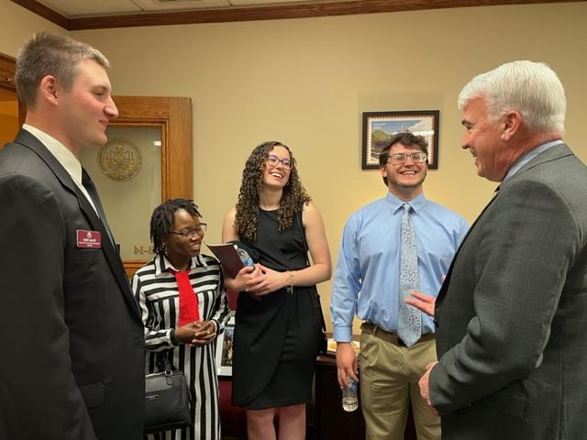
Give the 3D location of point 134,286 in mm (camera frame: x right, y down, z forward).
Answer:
(-584, 244, 1720)

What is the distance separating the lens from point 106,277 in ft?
3.68

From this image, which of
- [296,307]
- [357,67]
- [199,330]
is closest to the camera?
[199,330]

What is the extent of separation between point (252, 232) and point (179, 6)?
1.90 m

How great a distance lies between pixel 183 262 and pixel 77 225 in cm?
77

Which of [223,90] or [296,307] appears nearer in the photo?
[296,307]

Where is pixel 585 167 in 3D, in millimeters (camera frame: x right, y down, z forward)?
(632, -114, 1014)

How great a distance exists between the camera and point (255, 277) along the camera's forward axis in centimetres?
188

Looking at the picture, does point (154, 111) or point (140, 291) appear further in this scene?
point (154, 111)

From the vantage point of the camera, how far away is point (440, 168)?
9.83 feet

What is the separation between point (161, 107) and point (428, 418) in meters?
2.45

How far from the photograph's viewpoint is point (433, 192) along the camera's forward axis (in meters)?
3.01

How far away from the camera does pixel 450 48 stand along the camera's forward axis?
294 cm

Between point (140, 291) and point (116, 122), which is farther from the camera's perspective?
point (116, 122)

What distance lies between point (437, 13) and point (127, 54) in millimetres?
2107

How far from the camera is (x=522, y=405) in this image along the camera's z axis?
1003 mm

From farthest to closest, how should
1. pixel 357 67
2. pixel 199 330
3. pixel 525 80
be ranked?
pixel 357 67 > pixel 199 330 > pixel 525 80

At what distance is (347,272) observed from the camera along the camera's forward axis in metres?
2.04

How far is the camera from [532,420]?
1003mm

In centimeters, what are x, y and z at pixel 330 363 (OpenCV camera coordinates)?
(20, 75, 246)

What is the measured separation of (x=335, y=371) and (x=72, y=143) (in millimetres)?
1816

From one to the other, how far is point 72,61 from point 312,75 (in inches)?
85.3

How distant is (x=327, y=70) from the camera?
308cm
